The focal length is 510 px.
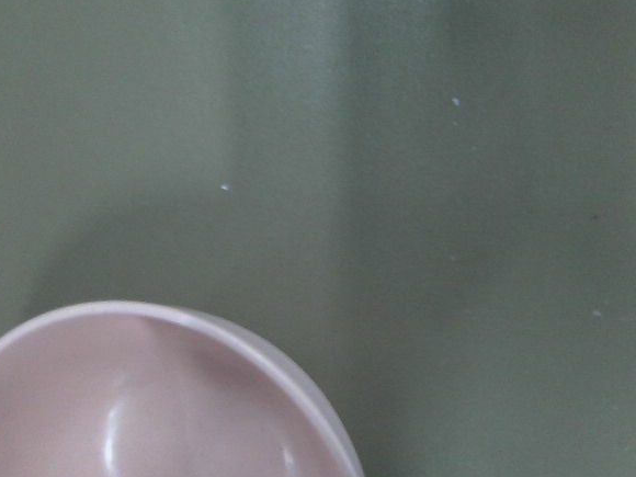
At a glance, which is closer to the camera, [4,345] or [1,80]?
[4,345]

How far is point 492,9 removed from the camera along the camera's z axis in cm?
18.0

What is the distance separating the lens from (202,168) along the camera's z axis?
7.44 inches

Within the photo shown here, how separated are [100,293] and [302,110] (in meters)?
0.103

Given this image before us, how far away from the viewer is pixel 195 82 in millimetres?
189

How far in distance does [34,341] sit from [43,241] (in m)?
0.048

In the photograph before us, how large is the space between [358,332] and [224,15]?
0.416 feet

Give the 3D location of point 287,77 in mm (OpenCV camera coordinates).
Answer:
(-11, -59, 186)

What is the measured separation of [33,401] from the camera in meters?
0.171

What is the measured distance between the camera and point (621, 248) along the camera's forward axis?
179 millimetres

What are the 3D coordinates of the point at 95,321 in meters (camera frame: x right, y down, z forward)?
(-0.073, 0.027, 0.167)

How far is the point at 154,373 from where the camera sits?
7.20 inches

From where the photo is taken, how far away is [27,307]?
7.69 inches

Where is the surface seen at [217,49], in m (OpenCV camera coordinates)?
(-0.037, -0.070, 0.188)

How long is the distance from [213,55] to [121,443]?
148 millimetres

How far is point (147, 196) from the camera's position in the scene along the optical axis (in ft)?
0.626

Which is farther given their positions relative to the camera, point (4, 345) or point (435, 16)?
point (435, 16)

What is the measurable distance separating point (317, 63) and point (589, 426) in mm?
164

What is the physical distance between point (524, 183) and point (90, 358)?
0.163m

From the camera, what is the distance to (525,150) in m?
0.180
